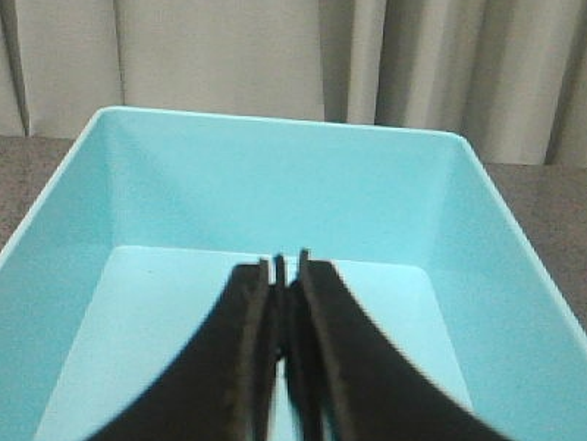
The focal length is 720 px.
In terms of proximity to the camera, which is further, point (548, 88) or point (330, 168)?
point (548, 88)

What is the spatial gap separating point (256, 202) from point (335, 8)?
23.5cm

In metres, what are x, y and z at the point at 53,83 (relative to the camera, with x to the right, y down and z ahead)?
(-0.210, -0.120, 0.620)

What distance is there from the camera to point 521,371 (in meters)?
0.340

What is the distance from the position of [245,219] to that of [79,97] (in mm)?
236

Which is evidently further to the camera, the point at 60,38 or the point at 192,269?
the point at 60,38

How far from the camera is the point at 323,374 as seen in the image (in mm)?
88

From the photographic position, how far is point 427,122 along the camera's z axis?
685 mm

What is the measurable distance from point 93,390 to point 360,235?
0.669 feet

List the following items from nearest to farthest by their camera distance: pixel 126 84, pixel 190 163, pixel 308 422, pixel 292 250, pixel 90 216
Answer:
pixel 308 422 → pixel 90 216 → pixel 190 163 → pixel 292 250 → pixel 126 84

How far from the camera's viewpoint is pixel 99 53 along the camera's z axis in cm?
61.1

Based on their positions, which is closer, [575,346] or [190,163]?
[575,346]

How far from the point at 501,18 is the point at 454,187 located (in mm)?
275

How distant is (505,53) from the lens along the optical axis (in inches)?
26.28

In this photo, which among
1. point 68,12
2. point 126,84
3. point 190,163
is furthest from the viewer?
point 126,84

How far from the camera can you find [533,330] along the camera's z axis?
1.087 feet

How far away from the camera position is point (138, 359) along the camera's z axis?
1.330ft

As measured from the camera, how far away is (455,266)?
17.48 inches

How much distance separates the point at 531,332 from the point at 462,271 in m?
0.101

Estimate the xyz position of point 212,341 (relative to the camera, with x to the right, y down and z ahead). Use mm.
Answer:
(-10, 15, 93)

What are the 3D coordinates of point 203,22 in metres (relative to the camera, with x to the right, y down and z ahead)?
(-0.079, -0.171, 0.611)

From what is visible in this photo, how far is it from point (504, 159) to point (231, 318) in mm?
645

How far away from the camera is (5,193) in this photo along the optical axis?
558mm
